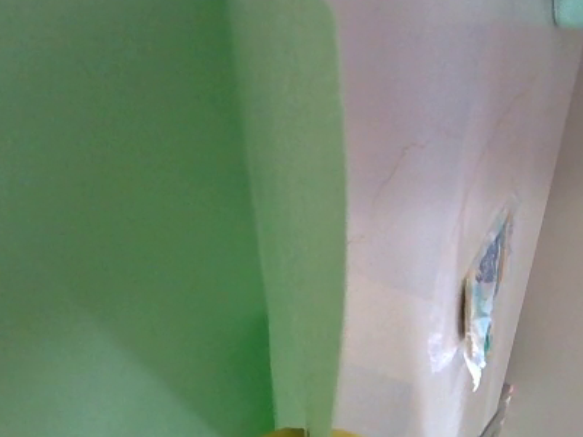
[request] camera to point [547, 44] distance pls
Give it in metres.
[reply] It's about 0.418 metres away.
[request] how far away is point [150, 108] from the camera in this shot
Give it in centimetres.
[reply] About 11.6 centimetres.
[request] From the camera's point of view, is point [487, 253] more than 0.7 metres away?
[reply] no
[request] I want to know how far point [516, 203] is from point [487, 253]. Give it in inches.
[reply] About 3.6 inches.
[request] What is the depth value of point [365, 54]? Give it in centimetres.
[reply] It's 18.7 centimetres away.
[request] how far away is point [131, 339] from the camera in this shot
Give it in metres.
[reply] I'd say 0.125 metres.
